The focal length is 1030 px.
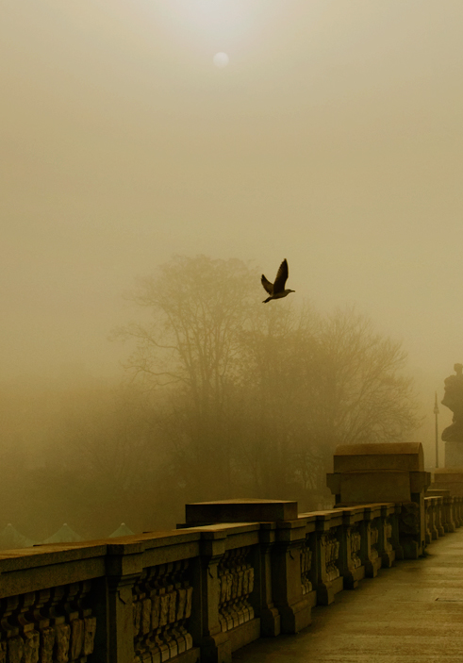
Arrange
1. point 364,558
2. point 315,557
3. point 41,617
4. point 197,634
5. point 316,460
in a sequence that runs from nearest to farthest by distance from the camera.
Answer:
point 41,617 < point 197,634 < point 315,557 < point 364,558 < point 316,460

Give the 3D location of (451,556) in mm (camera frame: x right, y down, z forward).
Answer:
(4342, 4457, 20409)

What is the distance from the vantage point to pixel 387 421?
5534cm

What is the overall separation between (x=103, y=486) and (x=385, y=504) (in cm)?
4068

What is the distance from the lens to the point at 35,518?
58.8 metres

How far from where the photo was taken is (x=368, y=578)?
15.6 meters

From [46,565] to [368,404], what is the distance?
51754 millimetres

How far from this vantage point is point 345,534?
45.9 ft

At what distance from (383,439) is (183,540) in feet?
159

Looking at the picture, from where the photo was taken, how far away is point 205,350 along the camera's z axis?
58.7m

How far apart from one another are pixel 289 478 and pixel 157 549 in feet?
168

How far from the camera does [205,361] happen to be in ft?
193

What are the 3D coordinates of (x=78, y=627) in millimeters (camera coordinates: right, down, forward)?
(-816, 1584, 5436)

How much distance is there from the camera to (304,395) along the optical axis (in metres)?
57.6

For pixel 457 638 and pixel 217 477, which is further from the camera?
pixel 217 477

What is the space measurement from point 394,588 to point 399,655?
5891 mm

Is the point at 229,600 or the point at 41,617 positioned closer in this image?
the point at 41,617

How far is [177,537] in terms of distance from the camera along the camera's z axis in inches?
268

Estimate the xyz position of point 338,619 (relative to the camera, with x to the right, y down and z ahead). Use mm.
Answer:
(1115, 2979, 10623)

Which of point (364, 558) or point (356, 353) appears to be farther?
point (356, 353)

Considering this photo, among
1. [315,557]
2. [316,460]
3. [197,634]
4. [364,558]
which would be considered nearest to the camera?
[197,634]

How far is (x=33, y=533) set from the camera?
59346 mm

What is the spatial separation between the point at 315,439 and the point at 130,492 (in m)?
10.9
